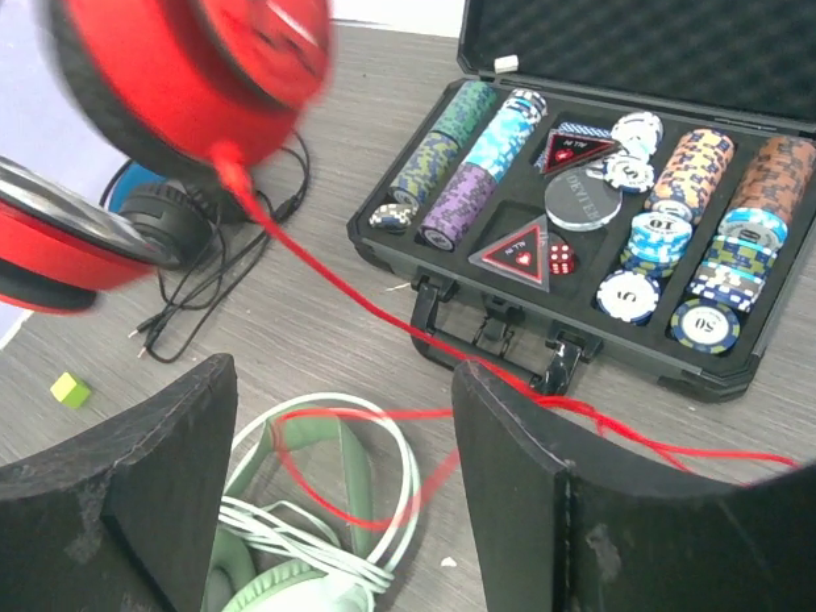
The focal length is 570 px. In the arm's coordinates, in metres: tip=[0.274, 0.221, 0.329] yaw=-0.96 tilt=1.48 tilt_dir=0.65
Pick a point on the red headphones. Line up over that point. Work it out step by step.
Red headphones: at (191, 58)
Where the gripper would land: (501, 567)
Gap right in the image: about -0.015 m
Gap up in the image: about 0.056 m
Image right, in the arm's axes = (cos(yaw), sin(yaw)) = (cos(-0.96), sin(-0.96)) = (0.574, -0.819)
Image up, in the arm's axes = (-sin(yaw), cos(yaw)) = (0.819, 0.574)
Move = gap right * image right + gap up * image up = -0.015 * (0.574, -0.819) + 0.056 * (0.819, 0.574) = (0.037, 0.044) m
Target = tip + move = (0.274, 0.221) + (0.037, 0.044) = (0.311, 0.265) m
Distance to move = sqrt(0.037^2 + 0.044^2) = 0.057 m
Lined up before the move (within 0.02 m)? 0.057 >= 0.02, so no
